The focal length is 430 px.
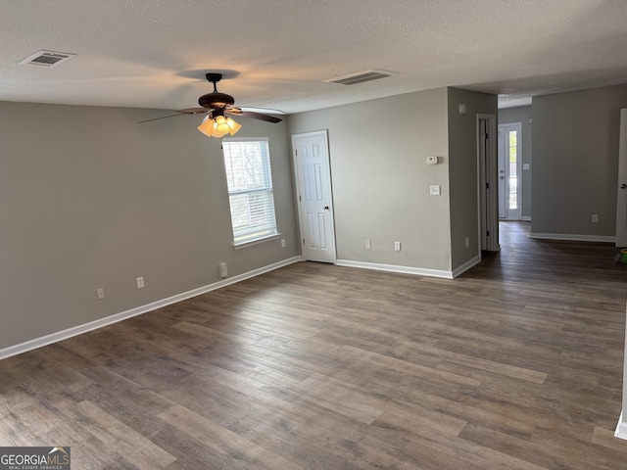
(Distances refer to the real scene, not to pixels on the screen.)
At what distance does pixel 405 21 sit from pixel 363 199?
3769 mm

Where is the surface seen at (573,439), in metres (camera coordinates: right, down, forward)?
(1.45, 1.14, 2.37)

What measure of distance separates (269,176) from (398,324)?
338cm

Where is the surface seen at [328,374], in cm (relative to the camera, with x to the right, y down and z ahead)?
(12, 109, 331)

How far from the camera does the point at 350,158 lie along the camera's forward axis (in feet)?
20.3

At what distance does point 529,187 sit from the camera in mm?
9031

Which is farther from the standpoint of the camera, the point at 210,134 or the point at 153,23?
the point at 210,134

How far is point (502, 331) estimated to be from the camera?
3.81 meters

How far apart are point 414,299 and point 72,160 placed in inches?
157

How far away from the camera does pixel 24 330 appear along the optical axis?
4195 mm

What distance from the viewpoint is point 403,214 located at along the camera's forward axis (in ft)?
19.0

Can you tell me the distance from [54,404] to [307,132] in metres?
4.82

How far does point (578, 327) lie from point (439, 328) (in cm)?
118

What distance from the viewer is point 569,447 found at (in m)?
2.31

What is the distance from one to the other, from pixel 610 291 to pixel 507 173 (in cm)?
526

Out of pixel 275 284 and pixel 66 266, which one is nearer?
pixel 66 266

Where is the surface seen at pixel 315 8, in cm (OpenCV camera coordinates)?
(1, -116, 218)

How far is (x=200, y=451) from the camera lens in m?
2.52

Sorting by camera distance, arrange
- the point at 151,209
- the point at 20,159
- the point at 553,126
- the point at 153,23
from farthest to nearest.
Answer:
the point at 553,126, the point at 151,209, the point at 20,159, the point at 153,23

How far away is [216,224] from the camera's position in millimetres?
5852

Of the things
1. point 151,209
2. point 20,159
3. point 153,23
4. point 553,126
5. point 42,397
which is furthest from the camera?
point 553,126

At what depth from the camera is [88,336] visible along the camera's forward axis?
448 centimetres

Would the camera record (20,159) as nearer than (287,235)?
Yes
